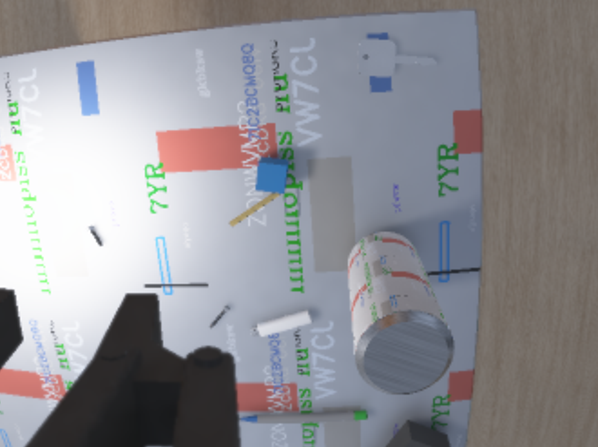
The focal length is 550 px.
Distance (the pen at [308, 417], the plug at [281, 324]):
9 cm
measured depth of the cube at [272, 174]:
37 cm
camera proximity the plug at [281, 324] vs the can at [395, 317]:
the can
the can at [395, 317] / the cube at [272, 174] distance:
14 cm
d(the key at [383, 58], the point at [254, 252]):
17 cm
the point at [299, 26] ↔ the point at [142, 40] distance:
11 cm
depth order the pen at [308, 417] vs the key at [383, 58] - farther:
the pen
